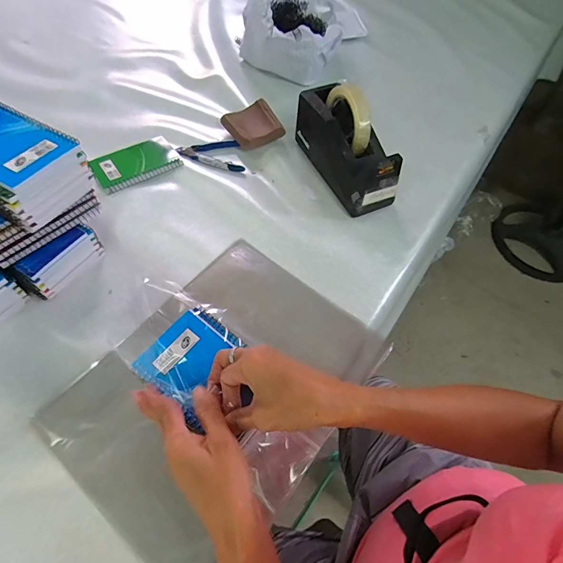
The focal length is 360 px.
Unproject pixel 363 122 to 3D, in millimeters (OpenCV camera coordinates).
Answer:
(115, -223, 504)

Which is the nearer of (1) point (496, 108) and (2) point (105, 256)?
(2) point (105, 256)

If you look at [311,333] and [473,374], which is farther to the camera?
[473,374]

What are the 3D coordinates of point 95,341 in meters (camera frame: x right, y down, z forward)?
(-0.224, 0.072, 0.431)

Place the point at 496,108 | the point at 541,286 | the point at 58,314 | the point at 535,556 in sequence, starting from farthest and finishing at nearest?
1. the point at 541,286
2. the point at 496,108
3. the point at 58,314
4. the point at 535,556

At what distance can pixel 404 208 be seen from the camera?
0.568m

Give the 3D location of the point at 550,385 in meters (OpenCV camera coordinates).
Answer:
(1.008, 0.389, 1.342)

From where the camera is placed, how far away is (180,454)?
27.6 centimetres

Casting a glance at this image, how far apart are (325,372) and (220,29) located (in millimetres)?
789

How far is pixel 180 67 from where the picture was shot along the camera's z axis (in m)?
0.745

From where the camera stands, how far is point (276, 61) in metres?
0.671

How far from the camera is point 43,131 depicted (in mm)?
377

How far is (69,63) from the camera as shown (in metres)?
0.729

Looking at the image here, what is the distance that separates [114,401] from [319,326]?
25.1 cm

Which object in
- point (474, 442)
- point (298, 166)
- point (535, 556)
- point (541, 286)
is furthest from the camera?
point (541, 286)

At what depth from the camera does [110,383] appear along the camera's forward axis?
40.3 cm

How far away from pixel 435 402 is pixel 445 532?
167 mm

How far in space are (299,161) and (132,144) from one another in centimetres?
28.9

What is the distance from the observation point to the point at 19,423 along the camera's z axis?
37.7cm

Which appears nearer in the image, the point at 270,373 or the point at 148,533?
the point at 270,373

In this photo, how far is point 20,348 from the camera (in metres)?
0.426

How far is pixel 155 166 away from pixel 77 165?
0.206 meters

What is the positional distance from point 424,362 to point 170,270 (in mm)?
1143
